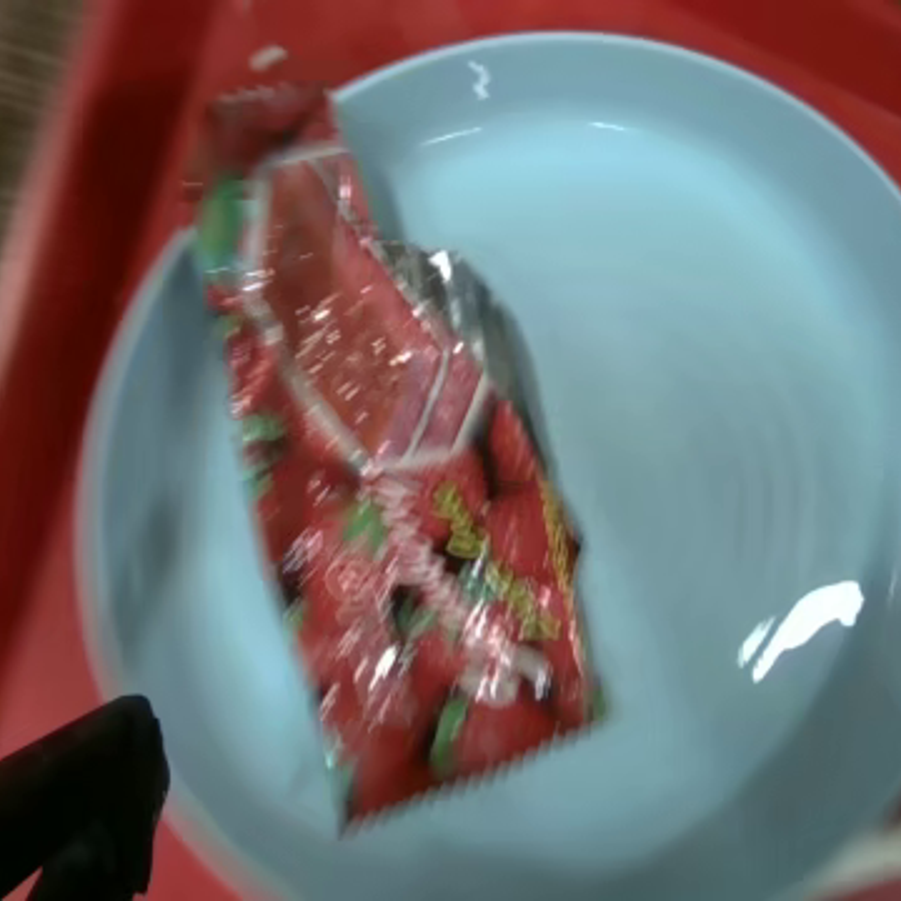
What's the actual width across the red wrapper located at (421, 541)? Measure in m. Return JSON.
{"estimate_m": 0.049}
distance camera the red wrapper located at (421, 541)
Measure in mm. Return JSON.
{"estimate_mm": 157}
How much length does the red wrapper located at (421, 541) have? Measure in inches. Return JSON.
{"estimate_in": 5.3}
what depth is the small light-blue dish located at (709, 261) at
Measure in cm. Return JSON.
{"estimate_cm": 18.0}
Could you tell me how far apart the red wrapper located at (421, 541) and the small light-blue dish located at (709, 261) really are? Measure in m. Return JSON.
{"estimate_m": 0.087}
